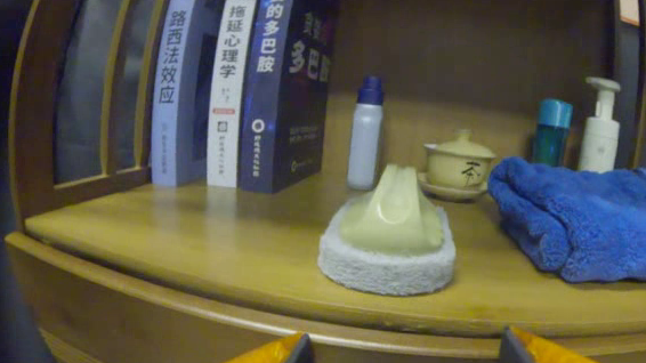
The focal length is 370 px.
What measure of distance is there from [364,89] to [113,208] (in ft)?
0.933

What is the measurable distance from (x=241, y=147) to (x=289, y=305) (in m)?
0.230

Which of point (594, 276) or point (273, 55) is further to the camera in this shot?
point (273, 55)

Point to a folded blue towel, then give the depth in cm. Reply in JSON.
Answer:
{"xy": [611, 224], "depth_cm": 16.6}

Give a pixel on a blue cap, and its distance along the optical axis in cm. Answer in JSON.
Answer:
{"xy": [370, 91], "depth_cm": 39.0}

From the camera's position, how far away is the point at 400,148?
481 millimetres

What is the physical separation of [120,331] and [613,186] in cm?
38.8

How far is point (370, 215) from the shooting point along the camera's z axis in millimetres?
191

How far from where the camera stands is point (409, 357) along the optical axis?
133 millimetres

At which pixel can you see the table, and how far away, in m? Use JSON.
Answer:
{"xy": [240, 252], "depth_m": 0.219}

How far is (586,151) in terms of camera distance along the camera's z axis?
353 mm

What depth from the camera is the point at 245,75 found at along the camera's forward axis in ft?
1.153

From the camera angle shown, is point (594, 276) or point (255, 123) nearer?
point (594, 276)

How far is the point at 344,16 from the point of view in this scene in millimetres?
467

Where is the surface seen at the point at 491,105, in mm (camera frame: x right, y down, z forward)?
(216, -118, 445)

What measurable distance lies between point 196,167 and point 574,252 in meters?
0.360

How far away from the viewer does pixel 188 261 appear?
0.200 meters

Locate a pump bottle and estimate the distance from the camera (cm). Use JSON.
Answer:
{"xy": [600, 127], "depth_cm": 33.6}

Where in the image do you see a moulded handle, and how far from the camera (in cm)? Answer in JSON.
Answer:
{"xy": [390, 235], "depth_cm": 18.1}

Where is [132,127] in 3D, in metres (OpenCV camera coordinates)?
(-0.201, -0.065, 0.349)

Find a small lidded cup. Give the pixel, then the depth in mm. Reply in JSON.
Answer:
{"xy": [460, 164], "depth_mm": 358}

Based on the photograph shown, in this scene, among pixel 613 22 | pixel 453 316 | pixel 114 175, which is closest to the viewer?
pixel 453 316

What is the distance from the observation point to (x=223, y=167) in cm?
37.1
